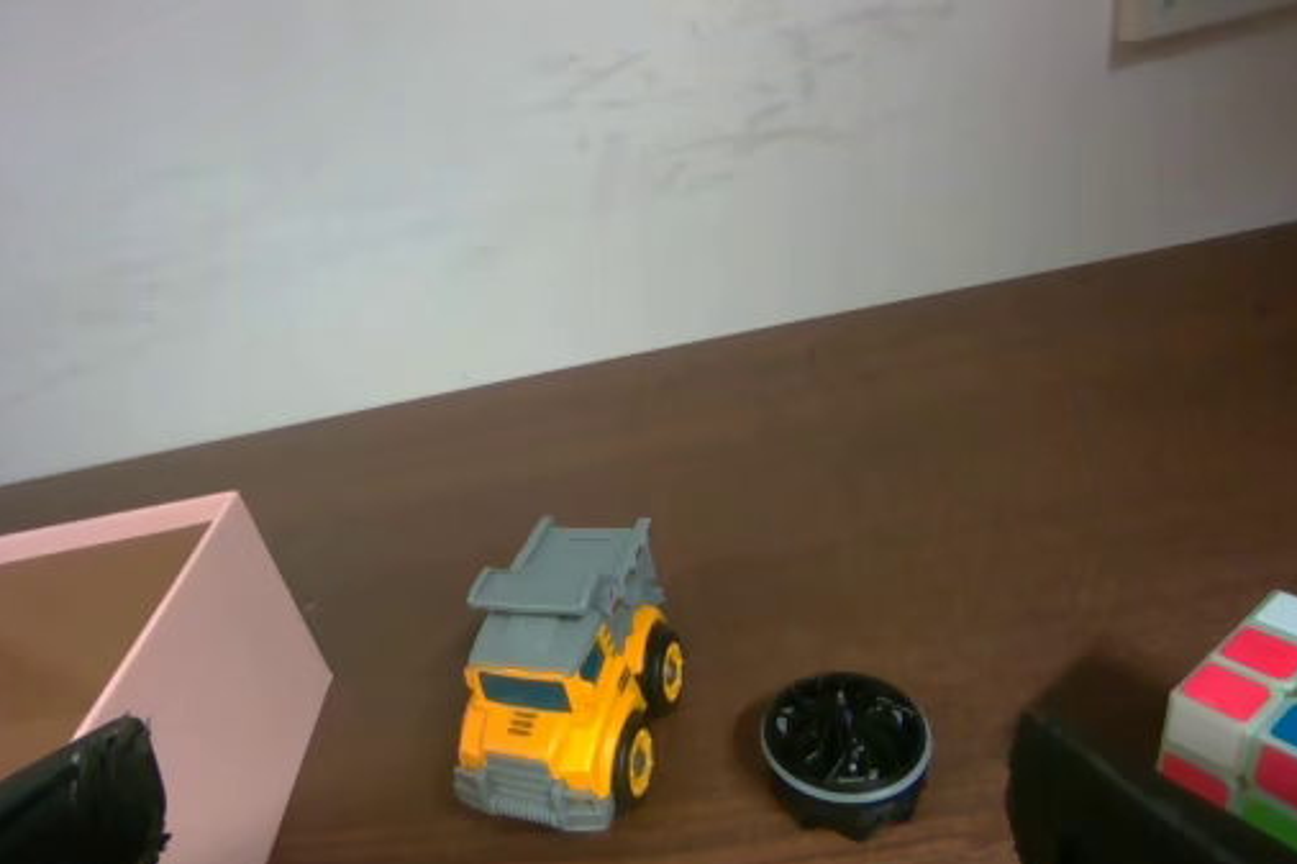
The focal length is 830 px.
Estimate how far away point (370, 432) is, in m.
0.609
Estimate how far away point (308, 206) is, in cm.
58.6
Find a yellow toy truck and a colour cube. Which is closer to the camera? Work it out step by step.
Yellow toy truck: pixel (578, 649), depth ≈ 26.6 cm
Colour cube: pixel (1277, 708), depth ≈ 20.2 cm
Comparison: 20.2 < 26.6
Closer: colour cube
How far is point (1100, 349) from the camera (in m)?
0.475
